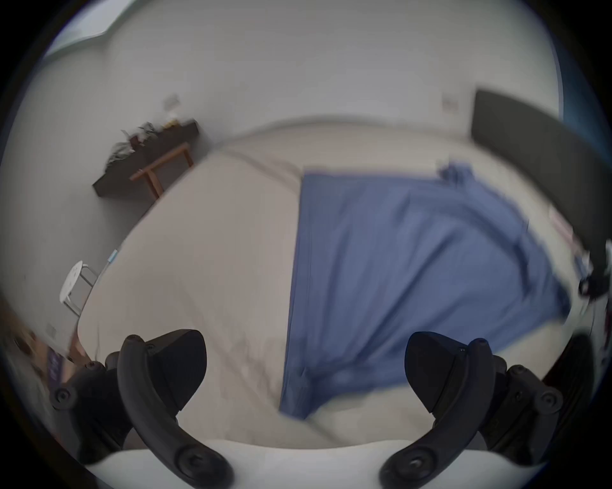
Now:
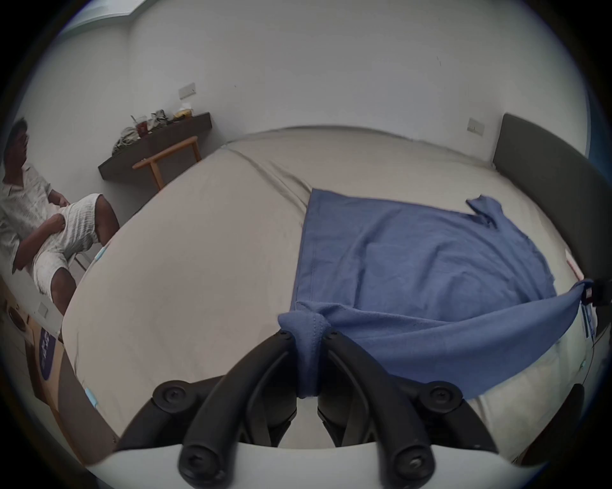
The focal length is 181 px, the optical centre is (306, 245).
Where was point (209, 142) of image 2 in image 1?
[199, 147]
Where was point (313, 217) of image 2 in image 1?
[310, 191]
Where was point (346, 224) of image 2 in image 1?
[337, 193]
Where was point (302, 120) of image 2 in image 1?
[285, 117]
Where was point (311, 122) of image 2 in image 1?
[294, 117]
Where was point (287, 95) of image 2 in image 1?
[269, 94]
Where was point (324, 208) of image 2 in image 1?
[318, 184]
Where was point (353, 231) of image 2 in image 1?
[344, 197]
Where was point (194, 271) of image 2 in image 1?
[216, 244]
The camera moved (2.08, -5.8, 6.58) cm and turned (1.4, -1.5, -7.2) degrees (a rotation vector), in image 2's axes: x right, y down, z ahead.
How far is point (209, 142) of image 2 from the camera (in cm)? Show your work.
In image 1: (199, 147)
Lens distortion: too large to triangulate
Estimated depth ≈ 120.3 cm
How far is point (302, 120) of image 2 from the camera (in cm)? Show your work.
In image 1: (285, 117)
Lens distortion: too large to triangulate
Estimated depth ≈ 104.4 cm
